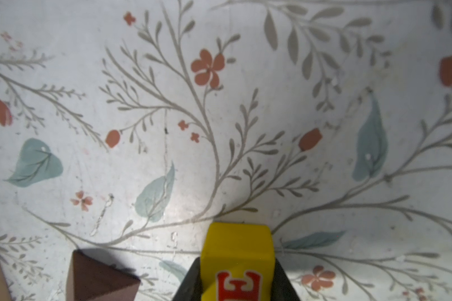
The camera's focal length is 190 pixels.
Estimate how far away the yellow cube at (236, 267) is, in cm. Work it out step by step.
Actual size ~ 2.9 cm
Edge pixels: (200, 265), (273, 269)
Size in the image = sqrt((273 - 200)**2 + (269 - 265)**2) = 73 px
Depth = focal length * actual size / size in the image = 190 * 2.9 / 73 = 7.5 cm
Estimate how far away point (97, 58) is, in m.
0.074
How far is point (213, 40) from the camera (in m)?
0.069
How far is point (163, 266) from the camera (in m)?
0.103
